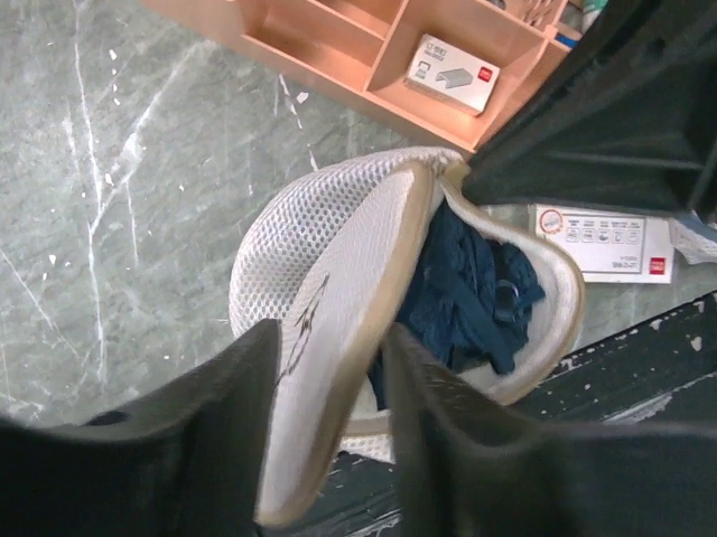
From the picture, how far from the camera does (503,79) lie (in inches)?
12.35

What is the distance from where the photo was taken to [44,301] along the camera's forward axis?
0.327 m

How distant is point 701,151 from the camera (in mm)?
154

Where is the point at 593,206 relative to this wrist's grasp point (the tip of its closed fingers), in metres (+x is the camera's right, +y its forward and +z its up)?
(0.096, 0.033, 0.042)

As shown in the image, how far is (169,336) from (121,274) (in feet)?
0.178

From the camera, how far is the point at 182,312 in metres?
0.341

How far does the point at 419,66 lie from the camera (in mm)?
307

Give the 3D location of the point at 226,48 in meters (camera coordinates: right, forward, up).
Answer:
(-0.090, 0.329, 0.151)

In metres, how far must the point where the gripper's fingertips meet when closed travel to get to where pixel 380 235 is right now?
0.035

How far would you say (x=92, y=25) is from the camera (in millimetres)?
316

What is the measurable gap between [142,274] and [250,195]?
0.306ft

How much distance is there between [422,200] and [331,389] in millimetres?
69

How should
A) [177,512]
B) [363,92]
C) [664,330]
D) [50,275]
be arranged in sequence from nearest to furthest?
1. [177,512]
2. [363,92]
3. [50,275]
4. [664,330]

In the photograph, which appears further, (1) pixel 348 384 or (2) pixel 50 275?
(2) pixel 50 275

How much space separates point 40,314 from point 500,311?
1.006ft

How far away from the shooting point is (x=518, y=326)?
0.644ft

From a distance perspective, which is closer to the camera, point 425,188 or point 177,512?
point 177,512

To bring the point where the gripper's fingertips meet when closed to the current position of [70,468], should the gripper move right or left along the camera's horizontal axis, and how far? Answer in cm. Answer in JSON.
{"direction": "left", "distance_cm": 1.8}

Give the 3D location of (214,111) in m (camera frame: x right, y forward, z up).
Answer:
(-0.099, 0.332, 0.108)

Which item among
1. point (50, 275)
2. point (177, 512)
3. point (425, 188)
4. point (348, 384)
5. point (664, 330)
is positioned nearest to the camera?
point (177, 512)

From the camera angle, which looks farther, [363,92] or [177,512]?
[363,92]

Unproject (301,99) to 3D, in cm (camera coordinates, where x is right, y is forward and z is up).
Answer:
(-4.0, 33.9, 11.9)

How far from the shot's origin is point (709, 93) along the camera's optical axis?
145 mm

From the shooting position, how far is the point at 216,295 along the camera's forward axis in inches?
13.51

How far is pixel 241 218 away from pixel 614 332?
12.00 inches

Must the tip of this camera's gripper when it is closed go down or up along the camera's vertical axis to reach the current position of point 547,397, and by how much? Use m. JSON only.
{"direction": "down", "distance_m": 0.085}

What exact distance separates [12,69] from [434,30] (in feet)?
0.907
